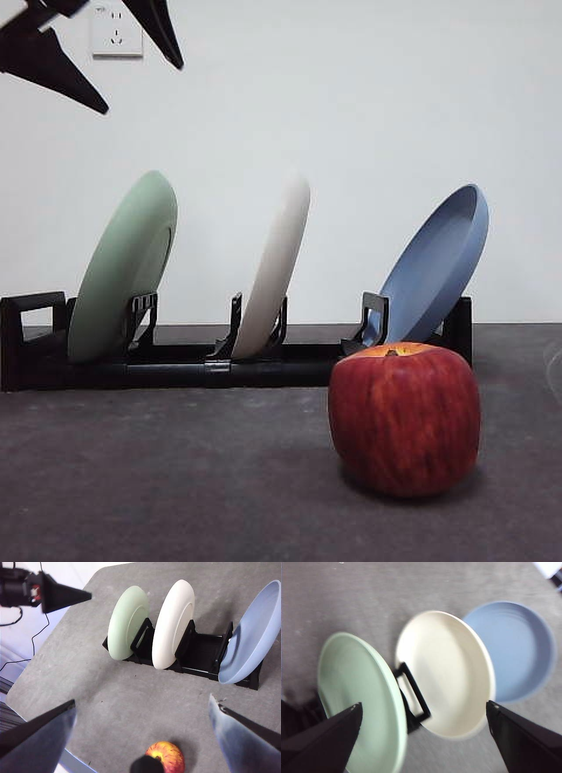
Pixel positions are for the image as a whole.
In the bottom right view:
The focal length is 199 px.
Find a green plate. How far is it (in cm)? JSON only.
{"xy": [362, 676], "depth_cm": 26.7}
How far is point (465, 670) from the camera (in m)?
0.303
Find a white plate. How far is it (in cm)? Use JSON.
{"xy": [445, 672], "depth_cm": 33.3}
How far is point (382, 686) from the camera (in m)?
0.233
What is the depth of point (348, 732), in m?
0.111
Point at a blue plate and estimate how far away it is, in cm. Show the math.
Position in the image: (516, 650)
Edges: (497, 602), (532, 691)
Apparent size = √((532 − 497)² + (691 − 602)²) = 96 px
True size ≈ 18.1 cm
Distance = focal length × true size ÷ apparent size = 199 × 18.1 ÷ 96 = 37.5 cm
